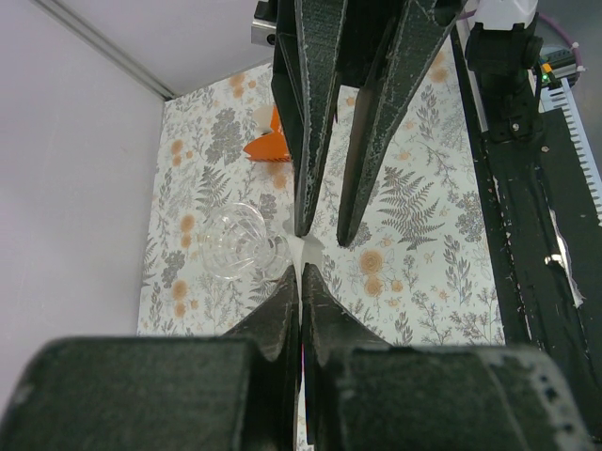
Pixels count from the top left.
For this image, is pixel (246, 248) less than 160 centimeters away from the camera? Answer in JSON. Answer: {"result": true}
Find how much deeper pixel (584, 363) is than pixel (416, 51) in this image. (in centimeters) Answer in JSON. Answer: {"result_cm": 33.9}
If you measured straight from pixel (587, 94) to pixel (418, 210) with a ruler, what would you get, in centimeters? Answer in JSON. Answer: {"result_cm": 29.2}
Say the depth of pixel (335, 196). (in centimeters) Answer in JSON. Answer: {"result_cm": 67.2}
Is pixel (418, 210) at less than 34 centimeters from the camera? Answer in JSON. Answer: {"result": false}
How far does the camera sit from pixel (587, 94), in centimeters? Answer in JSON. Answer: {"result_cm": 53.4}
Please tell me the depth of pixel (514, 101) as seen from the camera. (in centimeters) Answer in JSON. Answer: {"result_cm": 56.0}
